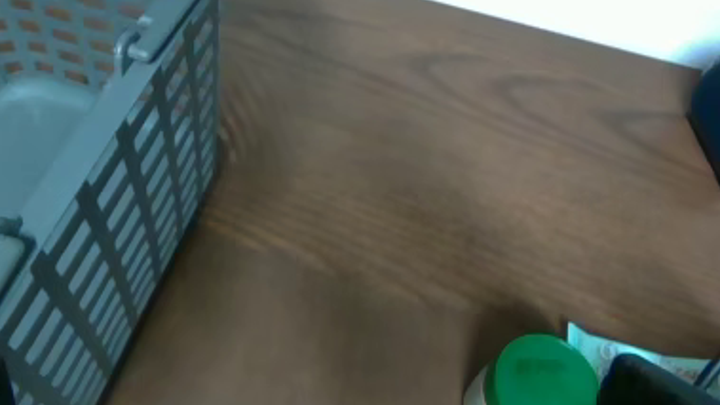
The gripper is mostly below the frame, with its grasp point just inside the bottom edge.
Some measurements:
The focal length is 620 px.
How far do the fingertips need to slide left or right to match up with the green-lidded jar, in mm? Answer in a sentence.
It's 140 mm right.

Tell me the up/down offset of the green-lidded jar relative to the end effector's line of sight in the wrist image. Give it in mm. Answer in a sentence.
Nudge it 216 mm down.

How far into the scene is the green-lidded jar, counting from the camera, in mm? Answer in a sentence.
The depth is 374 mm.

